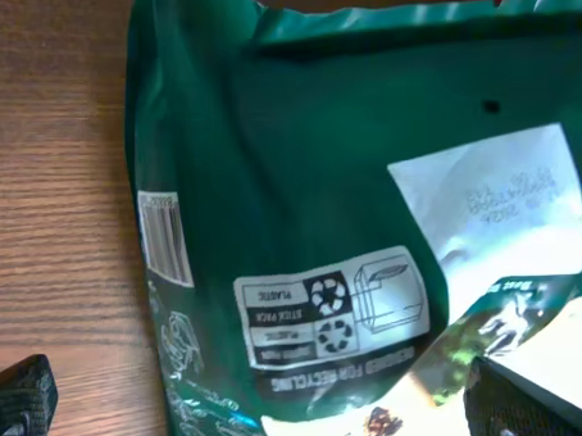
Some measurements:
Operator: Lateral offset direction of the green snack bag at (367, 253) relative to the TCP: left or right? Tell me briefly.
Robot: Should be right.
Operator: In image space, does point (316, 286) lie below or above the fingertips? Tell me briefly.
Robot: Point (316, 286) appears above the fingertips in the photo.
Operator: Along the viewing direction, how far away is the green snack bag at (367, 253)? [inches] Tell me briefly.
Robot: Somewhere near 3.7 inches.
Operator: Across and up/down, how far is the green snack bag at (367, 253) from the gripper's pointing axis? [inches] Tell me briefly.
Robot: Shift 1.0 inches to the right and 1.0 inches up.
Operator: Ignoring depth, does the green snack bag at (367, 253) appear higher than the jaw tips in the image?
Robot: Yes.
